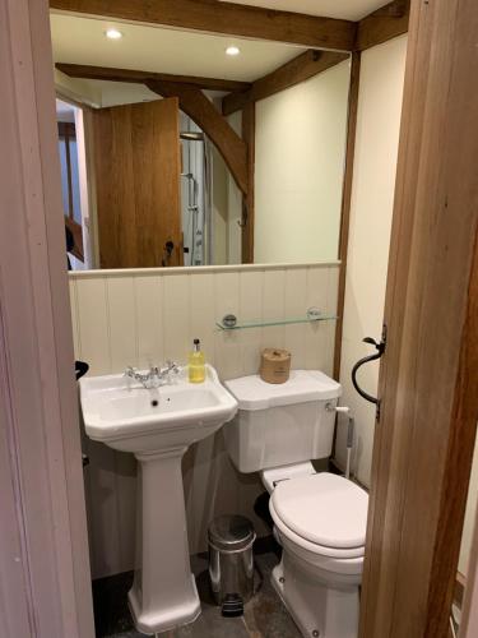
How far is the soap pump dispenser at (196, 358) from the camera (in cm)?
185.1
